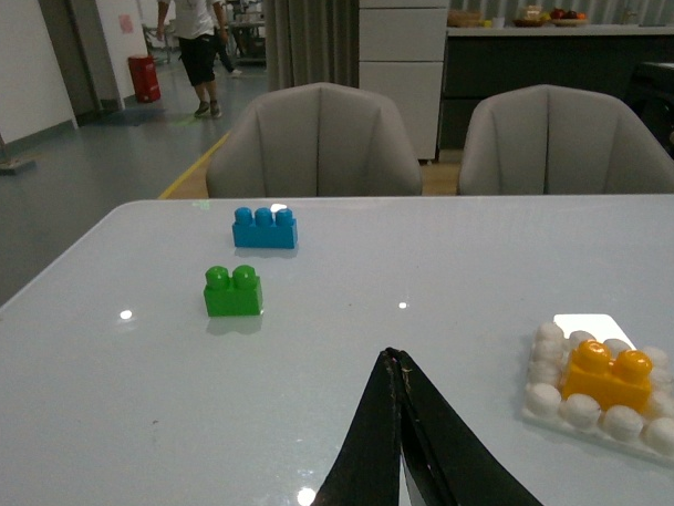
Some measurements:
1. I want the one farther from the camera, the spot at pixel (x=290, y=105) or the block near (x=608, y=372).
The spot at pixel (x=290, y=105).
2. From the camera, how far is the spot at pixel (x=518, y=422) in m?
About 0.398 metres.
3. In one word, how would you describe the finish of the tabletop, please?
Glossy
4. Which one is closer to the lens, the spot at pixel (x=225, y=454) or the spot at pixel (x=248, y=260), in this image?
The spot at pixel (x=225, y=454).
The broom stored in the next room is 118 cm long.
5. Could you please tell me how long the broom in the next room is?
The broom in the next room is 118 cm long.
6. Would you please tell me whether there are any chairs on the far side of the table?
Yes, there are chairs on the far side of the table.
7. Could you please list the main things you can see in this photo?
Toy blocks, table, chairs, cabinets, people
